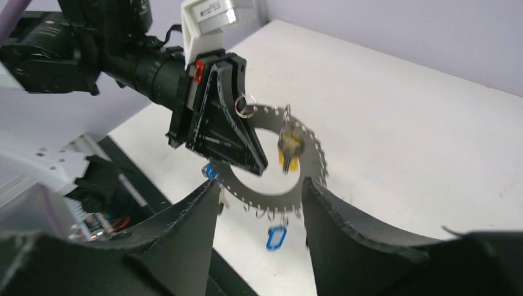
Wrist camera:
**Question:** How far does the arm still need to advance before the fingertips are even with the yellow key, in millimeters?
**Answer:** The yellow key is 82mm ahead.

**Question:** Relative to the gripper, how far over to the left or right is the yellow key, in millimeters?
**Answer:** 34mm to the right.

